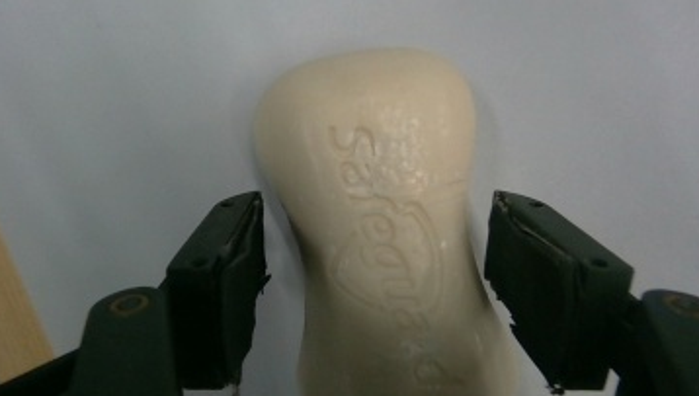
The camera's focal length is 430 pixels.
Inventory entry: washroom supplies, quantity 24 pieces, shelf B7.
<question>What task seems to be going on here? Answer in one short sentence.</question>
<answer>A gripper seems to be lining up to grasp a bar of soap.</answer>
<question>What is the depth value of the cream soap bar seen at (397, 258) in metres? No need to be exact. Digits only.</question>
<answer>0.07</answer>
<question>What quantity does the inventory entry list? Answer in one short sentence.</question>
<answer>The entry lists a quantity of 24 pieces.</answer>
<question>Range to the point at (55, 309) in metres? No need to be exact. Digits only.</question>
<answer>0.12</answer>
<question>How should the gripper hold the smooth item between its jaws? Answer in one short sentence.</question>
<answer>It should close gently and evenly on the narrower middle so the smooth item doesn't slip or get dented.</answer>
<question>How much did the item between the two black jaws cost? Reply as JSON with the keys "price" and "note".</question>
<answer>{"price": null, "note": "The photo doesn't show what it cost, so I can't tell."}</answer>
